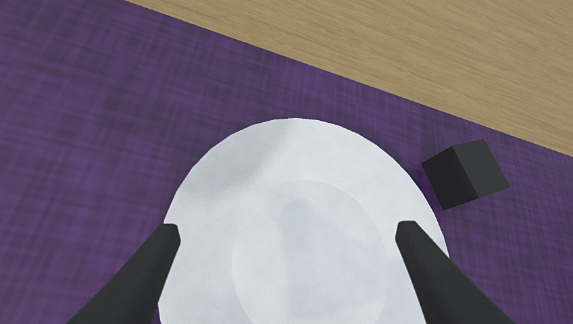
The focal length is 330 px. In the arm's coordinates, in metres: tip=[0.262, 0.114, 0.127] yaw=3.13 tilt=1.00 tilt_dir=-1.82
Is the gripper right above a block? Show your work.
Block: pixel (464, 173)
Where the gripper would land if lowered straight down: (247, 255)
Gap right in the picture ≈ 0.161 m
Gap up in the picture ≈ 0.064 m
Picture right, in the arm's axes = (cos(yaw), sin(yaw)) = (cos(3.13), sin(3.13)) = (-1.000, 0.012)
Picture up, in the arm's axes = (-sin(yaw), cos(yaw)) = (-0.012, -1.000)
Move = gap right * picture right + gap up * picture up = 0.161 * (-1.000, 0.012) + 0.064 * (-0.012, -1.000) = (-0.162, -0.062) m
New position = tip + move = (0.262, 0.114) + (-0.162, -0.062) = (0.100, 0.052) m
Length of the move = sqrt((-0.162)^2 + (-0.062)^2) = 0.173 m
Lined up (within 0.02 m)? 0.173 >= 0.02, so no
